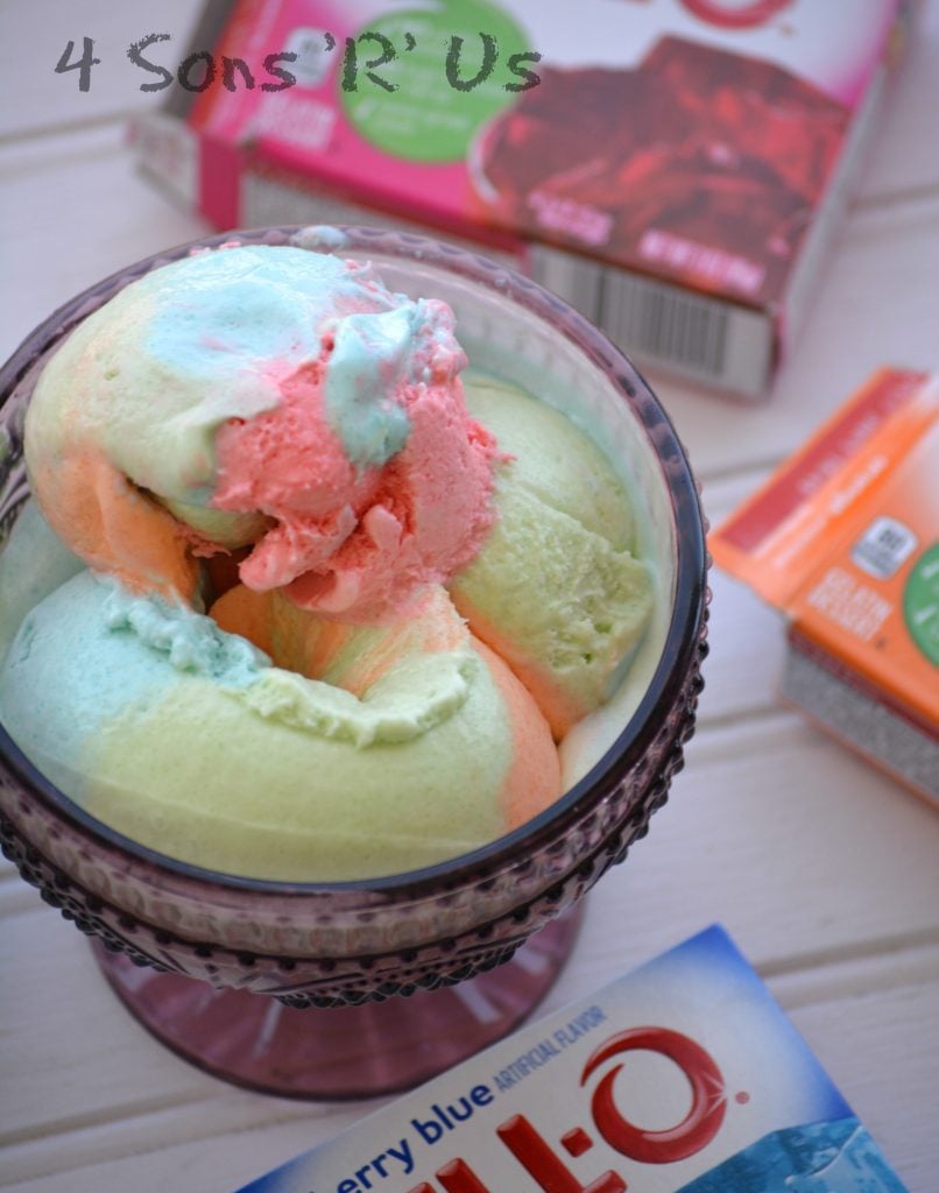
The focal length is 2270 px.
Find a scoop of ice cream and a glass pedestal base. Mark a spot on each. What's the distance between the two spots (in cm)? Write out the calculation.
Scoop of ice cream: at (262, 432), depth ≈ 26.3 cm
Glass pedestal base: at (338, 1032), depth ≈ 32.7 cm
Gap across the image ≈ 8.2 cm
Depth gap = 32.7 − 26.3 = 6.4 cm
Distance = √(gap across the image² + depth gap²) = √(8.2² + 6.4²) = 10.4 cm
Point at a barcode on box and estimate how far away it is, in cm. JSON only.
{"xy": [664, 320], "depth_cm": 36.8}
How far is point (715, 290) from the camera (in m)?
0.361
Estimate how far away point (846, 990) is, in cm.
33.5
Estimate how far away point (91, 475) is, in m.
0.271
